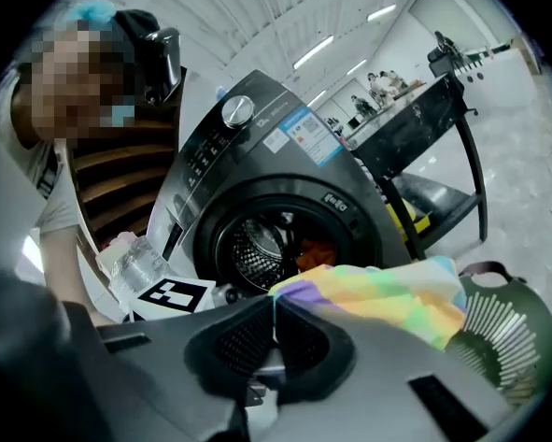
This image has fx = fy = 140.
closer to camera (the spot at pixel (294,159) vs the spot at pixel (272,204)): the spot at pixel (294,159)
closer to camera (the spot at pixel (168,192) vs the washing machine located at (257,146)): the washing machine located at (257,146)
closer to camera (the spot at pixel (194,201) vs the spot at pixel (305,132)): the spot at pixel (305,132)
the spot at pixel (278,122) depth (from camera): 0.232 metres
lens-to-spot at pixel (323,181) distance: 0.252 metres
